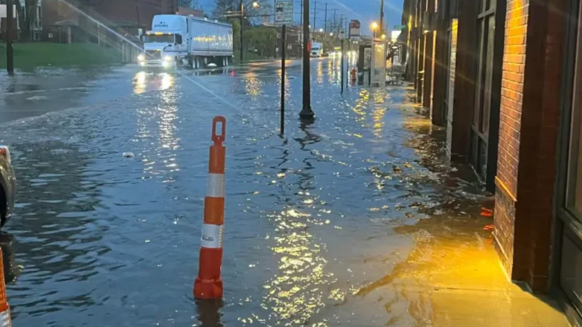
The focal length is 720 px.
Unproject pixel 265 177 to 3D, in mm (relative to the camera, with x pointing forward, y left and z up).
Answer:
(9924, 352, -199)

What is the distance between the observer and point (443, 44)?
15.4 m

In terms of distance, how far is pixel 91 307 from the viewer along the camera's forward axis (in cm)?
509

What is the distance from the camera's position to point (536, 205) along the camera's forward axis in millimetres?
5197

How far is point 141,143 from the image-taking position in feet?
44.1

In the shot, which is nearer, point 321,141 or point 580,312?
point 580,312

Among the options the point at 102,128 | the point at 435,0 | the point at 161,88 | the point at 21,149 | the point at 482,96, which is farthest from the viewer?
the point at 161,88

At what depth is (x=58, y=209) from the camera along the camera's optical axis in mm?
8039

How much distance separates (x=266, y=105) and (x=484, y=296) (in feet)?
55.9

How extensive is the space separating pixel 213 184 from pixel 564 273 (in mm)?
2515

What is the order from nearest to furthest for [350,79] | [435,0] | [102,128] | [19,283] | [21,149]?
[19,283], [21,149], [102,128], [435,0], [350,79]

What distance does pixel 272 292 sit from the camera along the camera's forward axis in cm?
538

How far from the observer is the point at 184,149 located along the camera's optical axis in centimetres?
1260

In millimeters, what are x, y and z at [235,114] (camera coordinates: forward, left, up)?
(19028, 1458, 1282)

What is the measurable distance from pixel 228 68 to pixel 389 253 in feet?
186

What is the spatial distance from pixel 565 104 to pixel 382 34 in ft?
215

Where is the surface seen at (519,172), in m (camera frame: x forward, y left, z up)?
(5.23, -1.65, -0.07)

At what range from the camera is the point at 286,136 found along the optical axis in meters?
14.6

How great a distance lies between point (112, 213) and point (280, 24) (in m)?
7.94

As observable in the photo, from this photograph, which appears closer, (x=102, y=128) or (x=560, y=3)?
(x=560, y=3)

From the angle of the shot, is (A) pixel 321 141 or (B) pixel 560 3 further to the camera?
(A) pixel 321 141

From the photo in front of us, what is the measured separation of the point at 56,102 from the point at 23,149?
10.7 meters

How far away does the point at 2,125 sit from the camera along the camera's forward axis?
16.0 metres
